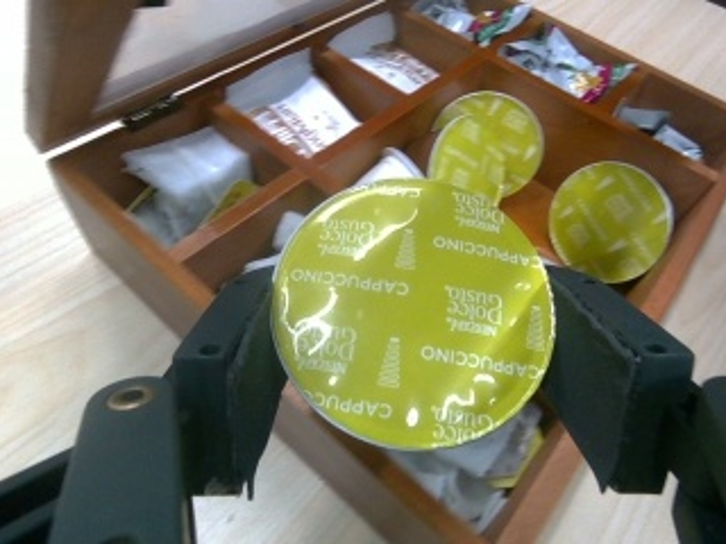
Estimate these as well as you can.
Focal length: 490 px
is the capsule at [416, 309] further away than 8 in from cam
no
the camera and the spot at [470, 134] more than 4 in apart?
yes
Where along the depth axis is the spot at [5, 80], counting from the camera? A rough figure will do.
11 in
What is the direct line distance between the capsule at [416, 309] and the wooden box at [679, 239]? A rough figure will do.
6 in
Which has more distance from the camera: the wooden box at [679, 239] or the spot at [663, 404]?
the wooden box at [679, 239]
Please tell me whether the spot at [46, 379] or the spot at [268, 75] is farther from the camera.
the spot at [268, 75]
